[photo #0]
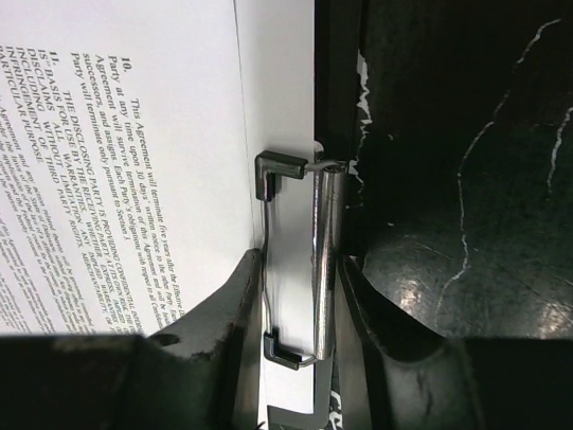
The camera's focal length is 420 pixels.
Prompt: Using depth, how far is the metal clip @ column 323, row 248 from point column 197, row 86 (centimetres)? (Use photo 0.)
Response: 7cm

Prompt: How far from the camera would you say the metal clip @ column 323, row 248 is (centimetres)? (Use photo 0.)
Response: 14cm

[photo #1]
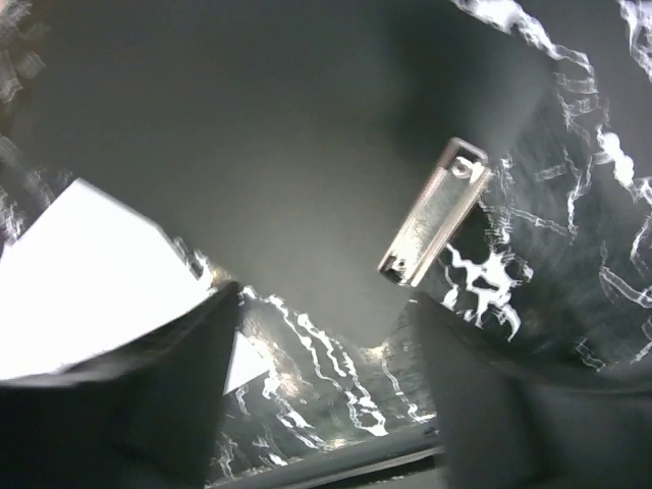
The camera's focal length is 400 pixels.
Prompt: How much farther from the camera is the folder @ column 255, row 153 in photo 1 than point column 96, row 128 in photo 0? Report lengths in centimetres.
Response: 12cm

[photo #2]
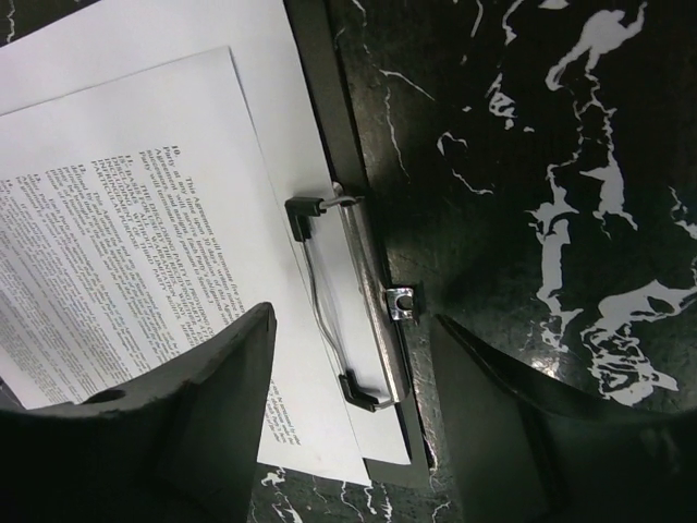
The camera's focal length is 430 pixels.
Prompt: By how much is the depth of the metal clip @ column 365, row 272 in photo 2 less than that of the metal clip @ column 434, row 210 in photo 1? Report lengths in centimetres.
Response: 10cm

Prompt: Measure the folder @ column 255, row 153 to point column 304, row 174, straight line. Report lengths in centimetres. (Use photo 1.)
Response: 4cm

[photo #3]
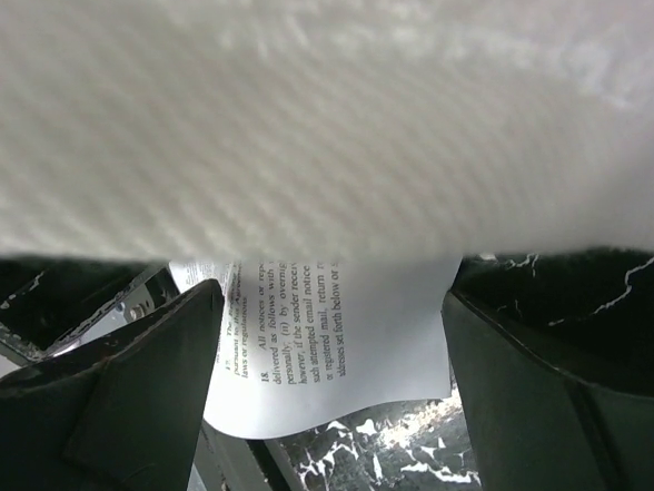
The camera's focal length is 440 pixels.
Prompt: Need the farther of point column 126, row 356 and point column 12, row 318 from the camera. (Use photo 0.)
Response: point column 12, row 318

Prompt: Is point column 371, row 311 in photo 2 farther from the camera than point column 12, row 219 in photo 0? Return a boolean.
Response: false

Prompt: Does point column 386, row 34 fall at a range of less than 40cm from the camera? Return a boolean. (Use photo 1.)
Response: true

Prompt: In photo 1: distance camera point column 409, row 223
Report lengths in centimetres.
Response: 26cm

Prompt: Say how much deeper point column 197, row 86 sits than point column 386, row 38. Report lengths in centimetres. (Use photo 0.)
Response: 2cm

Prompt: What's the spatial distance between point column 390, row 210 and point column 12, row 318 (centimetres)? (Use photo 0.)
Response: 23cm

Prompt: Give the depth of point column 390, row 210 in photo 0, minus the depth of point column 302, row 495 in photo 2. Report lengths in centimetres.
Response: -13cm

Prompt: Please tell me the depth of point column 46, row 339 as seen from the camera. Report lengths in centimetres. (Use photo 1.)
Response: 38cm

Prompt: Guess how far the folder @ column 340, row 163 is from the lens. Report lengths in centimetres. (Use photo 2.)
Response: 14cm

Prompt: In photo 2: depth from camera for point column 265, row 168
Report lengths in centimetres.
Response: 15cm

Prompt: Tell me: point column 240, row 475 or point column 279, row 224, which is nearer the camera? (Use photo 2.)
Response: point column 240, row 475

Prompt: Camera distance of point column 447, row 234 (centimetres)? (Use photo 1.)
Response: 26cm

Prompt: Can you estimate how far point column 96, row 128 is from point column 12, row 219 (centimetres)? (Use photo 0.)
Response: 8cm

